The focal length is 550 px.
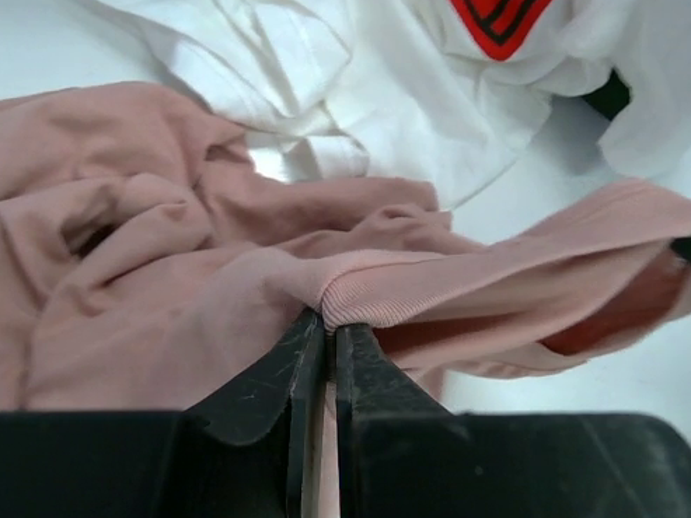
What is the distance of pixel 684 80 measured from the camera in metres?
0.338

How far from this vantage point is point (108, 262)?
0.257 meters

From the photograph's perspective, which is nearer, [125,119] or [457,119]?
[125,119]

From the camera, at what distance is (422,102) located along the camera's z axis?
1.288ft

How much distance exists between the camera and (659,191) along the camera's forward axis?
0.212m

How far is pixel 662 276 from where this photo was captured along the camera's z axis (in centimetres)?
22.1

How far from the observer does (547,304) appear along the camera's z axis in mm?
186

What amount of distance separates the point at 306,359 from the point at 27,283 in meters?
0.198

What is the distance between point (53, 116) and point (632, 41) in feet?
1.171

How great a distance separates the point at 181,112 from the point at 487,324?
0.224 meters

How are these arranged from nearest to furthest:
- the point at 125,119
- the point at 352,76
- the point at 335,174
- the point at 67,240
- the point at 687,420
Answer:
the point at 67,240 → the point at 125,119 → the point at 335,174 → the point at 352,76 → the point at 687,420

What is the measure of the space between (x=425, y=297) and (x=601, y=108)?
0.374 m

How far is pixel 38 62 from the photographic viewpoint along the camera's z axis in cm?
32.8

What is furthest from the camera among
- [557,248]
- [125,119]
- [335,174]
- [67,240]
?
[335,174]

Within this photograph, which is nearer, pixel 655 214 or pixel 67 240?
pixel 655 214

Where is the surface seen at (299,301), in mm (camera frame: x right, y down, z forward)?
(-12, 11, 140)

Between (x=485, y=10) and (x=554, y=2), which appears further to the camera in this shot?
(x=485, y=10)

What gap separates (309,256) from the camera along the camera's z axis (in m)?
0.307

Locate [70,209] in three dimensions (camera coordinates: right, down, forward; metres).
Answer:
(-0.126, -0.023, 0.252)

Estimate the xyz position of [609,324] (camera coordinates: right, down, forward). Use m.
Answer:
(0.114, 0.028, 0.235)

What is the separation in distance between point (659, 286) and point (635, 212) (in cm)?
4.1

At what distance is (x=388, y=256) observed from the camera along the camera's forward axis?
0.147 meters

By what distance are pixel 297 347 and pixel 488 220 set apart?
31.5cm
